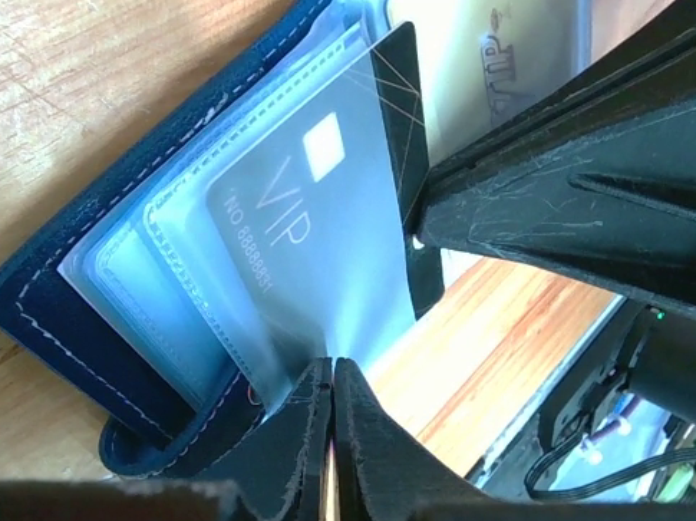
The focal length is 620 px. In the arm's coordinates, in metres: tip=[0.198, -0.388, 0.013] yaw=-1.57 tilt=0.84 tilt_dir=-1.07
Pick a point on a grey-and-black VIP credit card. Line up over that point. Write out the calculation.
Grey-and-black VIP credit card: at (316, 218)
Spot straight below the gripper: (301, 351)
Error right in the picture ≈ -0.005 m, ignoring height (the point only appears right of the landing spot because of the viewpoint)
Error up in the picture ≈ 0.041 m
Picture right, in the arm's axes = (cos(yaw), sin(yaw)) = (cos(-1.57), sin(-1.57)) = (0.001, -1.000)
Picture up, in the arm's axes = (-sin(yaw), cos(yaw)) = (1.000, 0.001)
Move = error right × picture right + error up × picture up = -0.005 × (0.001, -1.000) + 0.041 × (1.000, 0.001) = (0.041, 0.005) m
New position = tip + move = (0.198, -0.388) + (0.041, 0.005) = (0.239, -0.383) m
Distance to move = √(0.041² + 0.005²) = 0.041 m
Lined up before the move (within 0.02 m)? 0.041 ≥ 0.02, so no
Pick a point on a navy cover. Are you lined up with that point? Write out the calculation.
Navy cover: at (59, 299)
Spot straight below the gripper: (301, 351)
Error right in the picture ≈ -0.057 m
Error up in the picture ≈ 0.041 m
Picture right, in the arm's axes = (cos(yaw), sin(yaw)) = (cos(-1.57), sin(-1.57)) = (0.001, -1.000)
Picture up, in the arm's axes = (-sin(yaw), cos(yaw)) = (1.000, 0.001)
Move = error right × picture right + error up × picture up = -0.057 × (0.001, -1.000) + 0.041 × (1.000, 0.001) = (0.041, 0.057) m
New position = tip + move = (0.198, -0.388) + (0.041, 0.057) = (0.239, -0.331) m
Distance to move = √(0.041² + 0.057²) = 0.070 m
Lined up (within 0.02 m)? 0.070 ≥ 0.02, so no
